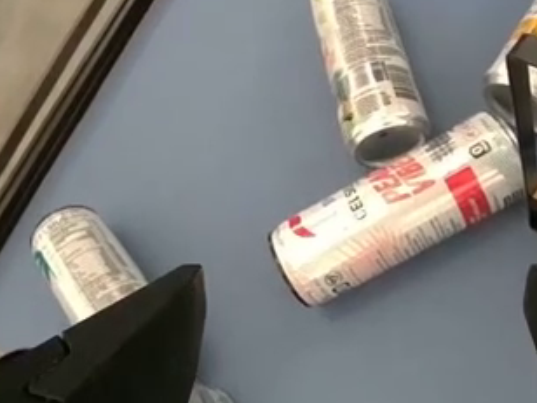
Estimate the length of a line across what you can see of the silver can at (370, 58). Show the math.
True span ≈ 5.6 cm
Edge pixels: (326, 73), (404, 47)
Apparent span = √((404 − 326)² + (73 − 47)²) = 82 px
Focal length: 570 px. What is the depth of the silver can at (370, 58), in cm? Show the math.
Distance from the camera = focal length × true span ÷ apparent span = 570 × 5.6 ÷ 82 = 38.9 cm
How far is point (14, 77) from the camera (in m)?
2.120
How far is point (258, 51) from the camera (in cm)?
48.7
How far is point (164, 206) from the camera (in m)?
0.452
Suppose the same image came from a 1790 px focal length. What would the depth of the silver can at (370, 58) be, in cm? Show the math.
Distance from the camera = focal length × true span ÷ apparent span = 1790 × 5.6 ÷ 82 = 122.2 cm
